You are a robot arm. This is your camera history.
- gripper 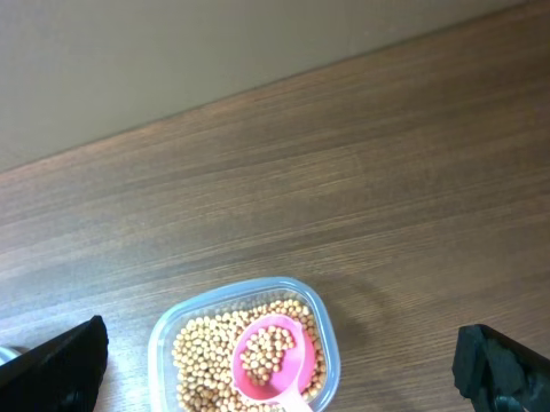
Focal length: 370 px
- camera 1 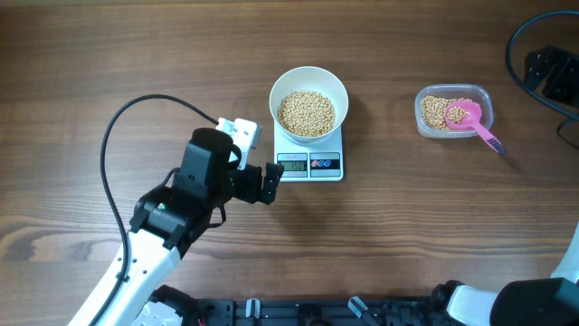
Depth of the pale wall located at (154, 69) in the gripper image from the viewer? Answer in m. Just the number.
0.464
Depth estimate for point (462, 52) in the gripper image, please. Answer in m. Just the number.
0.474
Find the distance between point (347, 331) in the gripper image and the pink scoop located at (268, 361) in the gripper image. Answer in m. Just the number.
0.084
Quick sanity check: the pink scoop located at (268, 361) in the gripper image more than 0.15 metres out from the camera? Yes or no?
Yes.
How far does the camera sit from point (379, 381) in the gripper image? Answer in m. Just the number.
0.342
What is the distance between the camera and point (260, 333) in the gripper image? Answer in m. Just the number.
0.349
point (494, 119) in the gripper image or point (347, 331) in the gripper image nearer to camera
point (347, 331) in the gripper image
